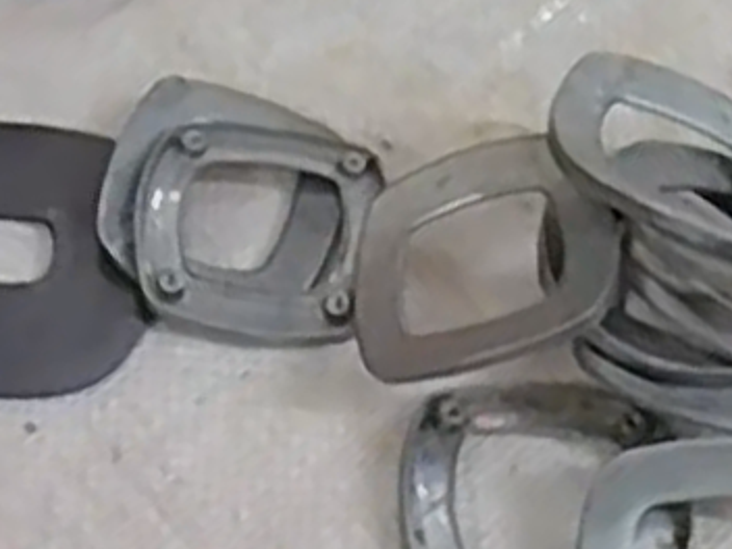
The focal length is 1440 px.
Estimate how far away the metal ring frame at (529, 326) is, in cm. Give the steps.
Opposite edges: (357, 257), (620, 257)
Physical size ~ 5.9 cm
Size in pixels = 620 - 357 = 263 px
Distance from the camera = focal length * physical size / size in pixels = 1440 * 5.9 / 263 = 32.3 cm
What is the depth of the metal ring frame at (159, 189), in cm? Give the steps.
Opposite edges: (101, 183), (360, 241)
Physical size ~ 6.5 cm
Size in pixels = sqrt((360 - 101)**2 + (241 - 183)**2) = 265 px
Distance from the camera = focal length * physical size / size in pixels = 1440 * 6.5 / 265 = 35.3 cm
